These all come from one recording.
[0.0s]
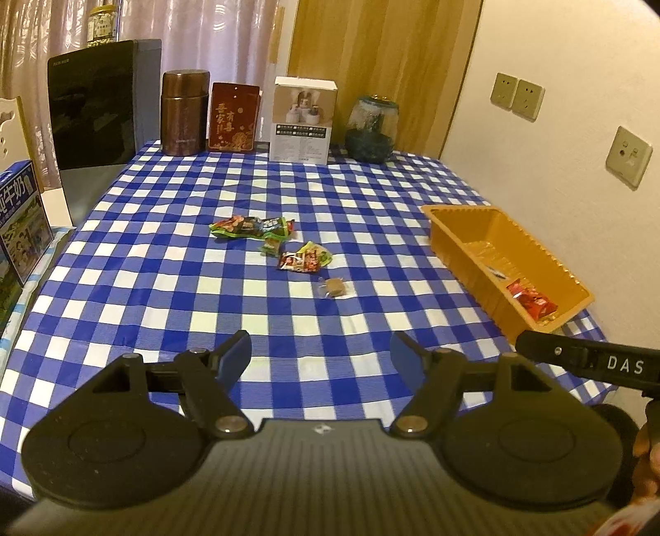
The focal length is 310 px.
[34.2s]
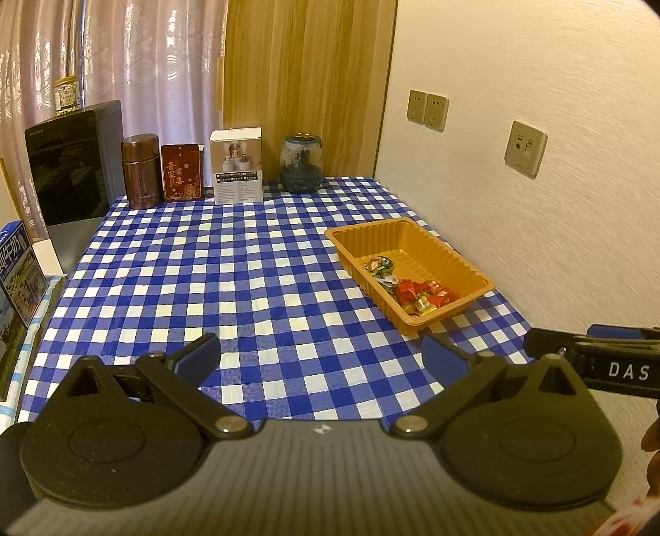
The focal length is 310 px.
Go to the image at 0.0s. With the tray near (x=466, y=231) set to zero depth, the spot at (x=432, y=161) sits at 34.9 cm.
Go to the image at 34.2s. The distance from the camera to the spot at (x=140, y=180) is 68.7 cm.
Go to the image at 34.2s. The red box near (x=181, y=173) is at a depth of 73.0 cm.
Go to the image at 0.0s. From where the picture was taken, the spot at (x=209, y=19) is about 105.7 cm away.
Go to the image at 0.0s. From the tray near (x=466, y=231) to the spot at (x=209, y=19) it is 145.4 cm.
